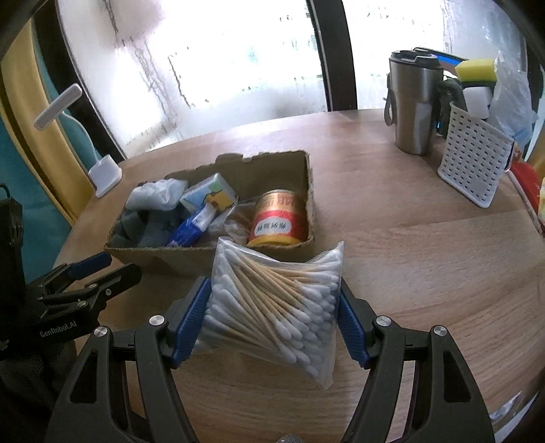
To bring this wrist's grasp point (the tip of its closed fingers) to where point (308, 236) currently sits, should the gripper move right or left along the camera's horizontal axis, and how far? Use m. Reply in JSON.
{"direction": "right", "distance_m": 0.028}

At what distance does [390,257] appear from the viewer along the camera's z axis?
192mm

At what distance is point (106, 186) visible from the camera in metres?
0.467

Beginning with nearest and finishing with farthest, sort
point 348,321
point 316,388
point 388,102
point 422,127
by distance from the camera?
point 348,321
point 316,388
point 422,127
point 388,102

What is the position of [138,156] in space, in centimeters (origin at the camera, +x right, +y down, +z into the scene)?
(-43.1, -21.9, 56.9)

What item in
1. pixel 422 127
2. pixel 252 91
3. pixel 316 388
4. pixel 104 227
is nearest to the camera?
pixel 316 388

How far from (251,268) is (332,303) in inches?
1.77

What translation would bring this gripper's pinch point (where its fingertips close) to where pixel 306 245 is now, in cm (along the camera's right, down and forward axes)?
(2.6, -2.1, 2.2)

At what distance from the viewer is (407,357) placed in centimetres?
5.8

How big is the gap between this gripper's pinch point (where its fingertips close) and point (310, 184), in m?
0.097

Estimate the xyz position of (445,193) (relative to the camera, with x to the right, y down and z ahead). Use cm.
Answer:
(24.4, -4.1, 21.4)

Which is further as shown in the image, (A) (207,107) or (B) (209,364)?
(A) (207,107)

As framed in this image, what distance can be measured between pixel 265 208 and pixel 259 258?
0.089 metres

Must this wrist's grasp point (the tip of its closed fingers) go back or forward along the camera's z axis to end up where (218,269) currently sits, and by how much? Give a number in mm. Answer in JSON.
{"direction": "back", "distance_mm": 20}

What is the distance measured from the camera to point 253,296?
98 millimetres

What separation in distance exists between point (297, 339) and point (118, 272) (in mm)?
143

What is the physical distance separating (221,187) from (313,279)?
174 millimetres

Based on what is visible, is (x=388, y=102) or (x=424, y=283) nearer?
(x=424, y=283)

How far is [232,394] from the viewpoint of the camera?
0.143m

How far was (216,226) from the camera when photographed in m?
0.213

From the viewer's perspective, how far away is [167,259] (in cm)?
19.4

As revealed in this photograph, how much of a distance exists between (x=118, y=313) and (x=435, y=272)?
39.7cm

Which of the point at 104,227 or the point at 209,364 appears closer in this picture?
the point at 209,364

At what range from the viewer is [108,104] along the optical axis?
47.9cm

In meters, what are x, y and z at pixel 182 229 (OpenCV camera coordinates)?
(-0.095, 0.006, 0.217)

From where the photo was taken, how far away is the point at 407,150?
11.01 inches

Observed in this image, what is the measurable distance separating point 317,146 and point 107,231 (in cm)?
45.3
